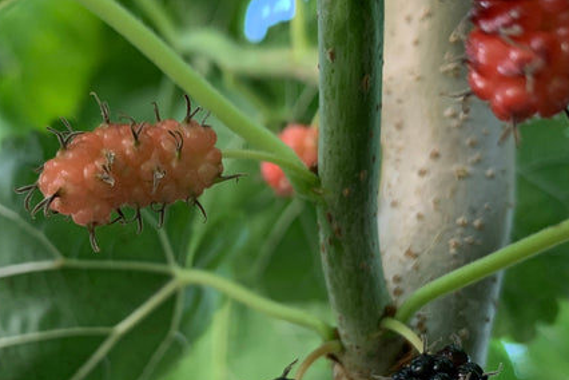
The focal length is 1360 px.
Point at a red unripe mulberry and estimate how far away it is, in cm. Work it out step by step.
Pixel: (301, 149)
Endpoints: (273, 189), (311, 126)
Apparent span = √((311 − 273)² + (189 − 126)²) = 74 px
Real span ≈ 1.2 cm
Depth = focal length × real span ÷ apparent span = 1360 × 1.2 ÷ 74 = 22.1 cm
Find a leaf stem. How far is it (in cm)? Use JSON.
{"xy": [176, 70], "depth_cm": 16.1}
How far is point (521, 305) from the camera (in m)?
0.22
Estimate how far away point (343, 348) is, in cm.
17.3
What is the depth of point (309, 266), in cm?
26.1
